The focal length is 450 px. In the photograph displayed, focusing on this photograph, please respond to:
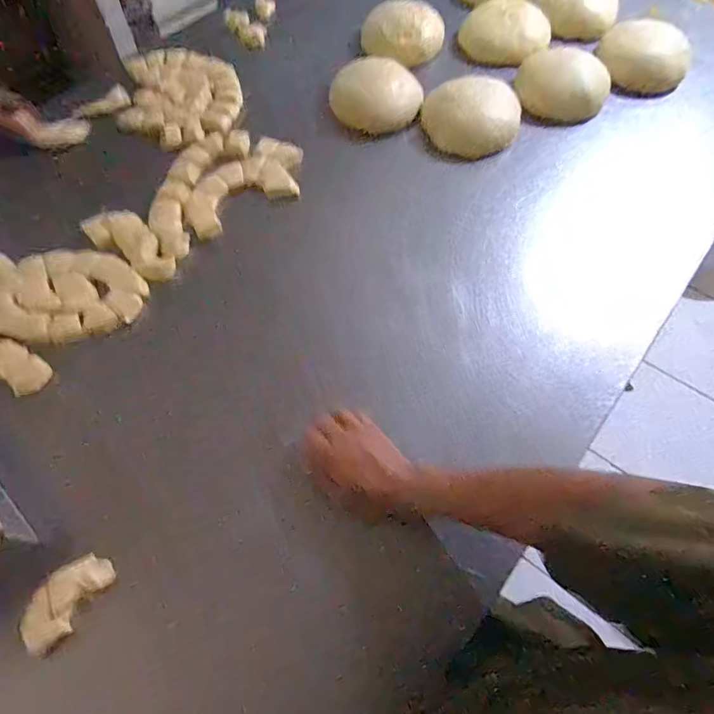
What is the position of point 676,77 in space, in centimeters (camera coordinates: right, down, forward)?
(62.2, -54.3, 88.3)

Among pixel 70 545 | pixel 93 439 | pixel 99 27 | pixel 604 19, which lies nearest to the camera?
pixel 70 545

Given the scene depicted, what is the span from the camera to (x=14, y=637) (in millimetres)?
469

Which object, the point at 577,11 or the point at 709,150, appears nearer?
the point at 709,150

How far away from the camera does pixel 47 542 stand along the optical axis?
519mm

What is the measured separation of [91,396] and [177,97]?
2.029ft

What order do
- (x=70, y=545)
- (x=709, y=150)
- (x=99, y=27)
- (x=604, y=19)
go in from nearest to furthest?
1. (x=70, y=545)
2. (x=709, y=150)
3. (x=604, y=19)
4. (x=99, y=27)

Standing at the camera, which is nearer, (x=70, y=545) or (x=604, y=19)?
(x=70, y=545)

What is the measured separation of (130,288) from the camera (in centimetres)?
66.9

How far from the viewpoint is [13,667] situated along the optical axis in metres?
0.459

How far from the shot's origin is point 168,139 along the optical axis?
82.3cm

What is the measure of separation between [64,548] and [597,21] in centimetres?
139.1

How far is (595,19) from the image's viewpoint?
1012 mm

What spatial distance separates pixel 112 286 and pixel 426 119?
624 mm

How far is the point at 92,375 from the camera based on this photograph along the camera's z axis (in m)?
0.620

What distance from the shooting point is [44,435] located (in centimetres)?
57.9

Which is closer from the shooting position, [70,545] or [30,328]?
[70,545]

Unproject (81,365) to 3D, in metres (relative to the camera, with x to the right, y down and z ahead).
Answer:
(-0.377, 0.012, 0.621)

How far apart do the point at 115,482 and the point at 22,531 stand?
102mm

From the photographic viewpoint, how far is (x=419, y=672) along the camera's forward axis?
1.432ft

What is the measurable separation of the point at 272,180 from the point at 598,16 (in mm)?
848

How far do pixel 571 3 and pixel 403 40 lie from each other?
1.332 feet

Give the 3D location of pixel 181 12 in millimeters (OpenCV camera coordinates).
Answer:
(-881, -1723, 2274)
